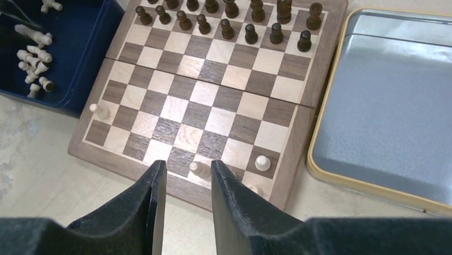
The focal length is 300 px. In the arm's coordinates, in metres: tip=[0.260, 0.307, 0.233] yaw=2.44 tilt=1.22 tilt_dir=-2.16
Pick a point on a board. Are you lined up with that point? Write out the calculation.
Board: pixel (208, 97)
Spot straight below the gripper: (246, 202)
Offset right in the picture ~ -0.034 m
Offset up in the picture ~ 0.124 m
Picture right, in the arm's axes = (cos(yaw), sin(yaw)) = (cos(2.44), sin(2.44)) = (-0.764, 0.645)
Picture up, in the arm's axes = (-sin(yaw), cos(yaw)) = (-0.645, -0.764)
Move = offset right * picture right + offset up * picture up = -0.034 * (-0.764, 0.645) + 0.124 * (-0.645, -0.764) = (-0.054, -0.117) m
Target = tip + move = (0.260, 0.307) + (-0.054, -0.117) = (0.206, 0.190) m
Distance to move = sqrt((-0.054)**2 + (-0.117)**2) = 0.129 m
Lined up (within 0.02 m)? 0.129 >= 0.02, so no
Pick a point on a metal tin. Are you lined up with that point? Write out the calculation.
Metal tin: pixel (395, 145)
Spot straight below the gripper: (246, 202)
Offset right in the picture ~ 0.163 m
Offset up in the picture ~ 0.054 m
Picture right, in the arm's axes = (cos(yaw), sin(yaw)) = (cos(2.44), sin(2.44)) = (-0.764, 0.645)
Picture up, in the arm's axes = (-sin(yaw), cos(yaw)) = (-0.645, -0.764)
Move = offset right * picture right + offset up * picture up = 0.163 * (-0.764, 0.645) + 0.054 * (-0.645, -0.764) = (-0.159, 0.064) m
Target = tip + move = (0.260, 0.307) + (-0.159, 0.064) = (0.101, 0.371) m
Distance to move = sqrt((-0.159)**2 + 0.064**2) = 0.171 m
Lined up (within 0.02 m)? 0.171 >= 0.02, so no
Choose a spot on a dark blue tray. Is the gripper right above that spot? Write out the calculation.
Dark blue tray: pixel (82, 27)
Spot straight below the gripper: (246, 202)
Offset right in the picture ~ -0.243 m
Offset up in the picture ~ 0.281 m
Picture right, in the arm's axes = (cos(yaw), sin(yaw)) = (cos(2.44), sin(2.44)) = (-0.764, 0.645)
Picture up, in the arm's axes = (-sin(yaw), cos(yaw)) = (-0.645, -0.764)
Move = offset right * picture right + offset up * picture up = -0.243 * (-0.764, 0.645) + 0.281 * (-0.645, -0.764) = (0.004, -0.371) m
Target = tip + move = (0.260, 0.307) + (0.004, -0.371) = (0.264, -0.064) m
Distance to move = sqrt(0.004**2 + (-0.371)**2) = 0.371 m
Lined up (within 0.02 m)? 0.371 >= 0.02, so no
